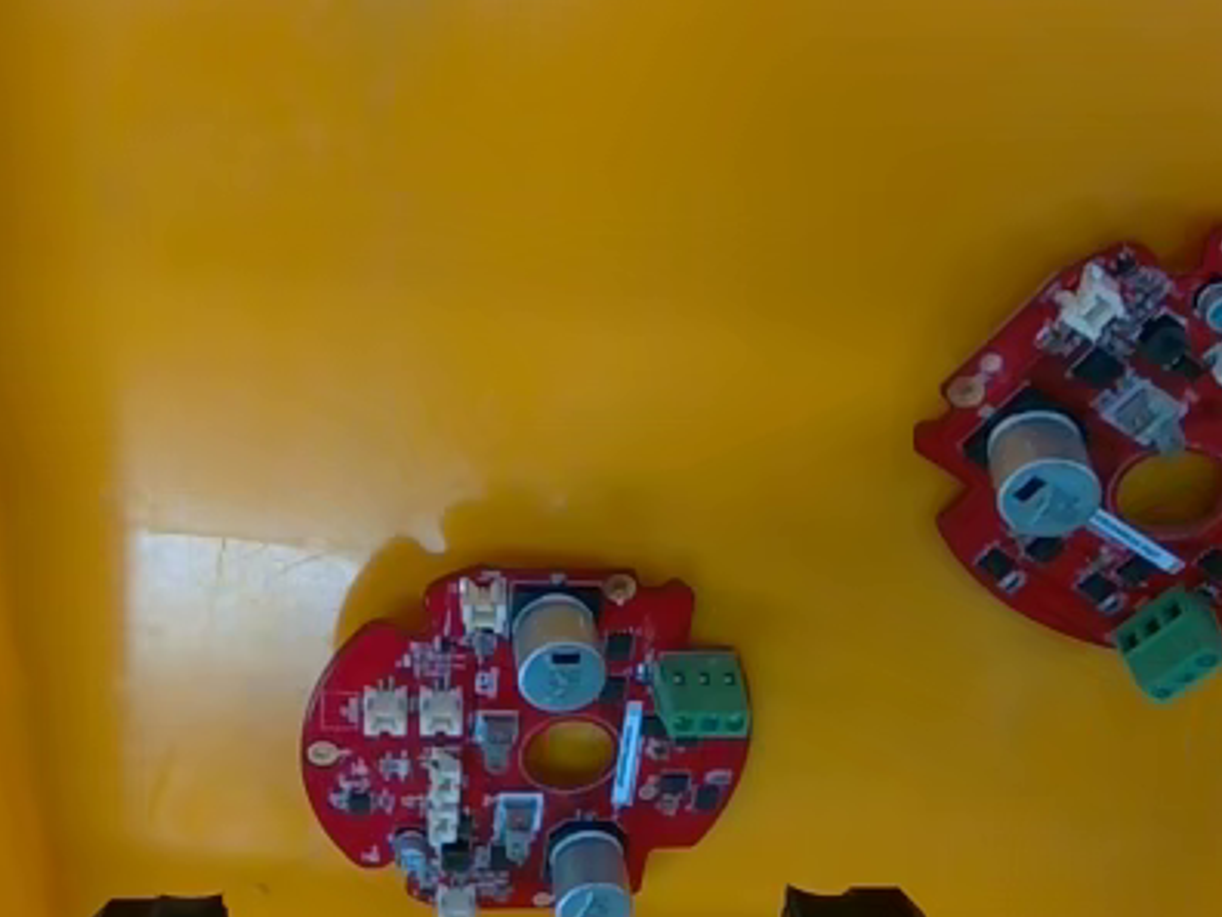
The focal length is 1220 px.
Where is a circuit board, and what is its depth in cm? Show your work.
Position in the image: (448, 754)
Edges: (305, 782), (744, 692)
Span in the image = √((744 - 305)² + (782 - 692)²) = 448 px
True span ≈ 9.2 cm
Distance from the camera = focal length × true span / span in the image = 1220 × 9.2 / 448 = 25.1 cm
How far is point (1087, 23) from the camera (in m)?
0.19
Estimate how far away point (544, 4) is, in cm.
19.2
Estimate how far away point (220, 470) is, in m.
0.24
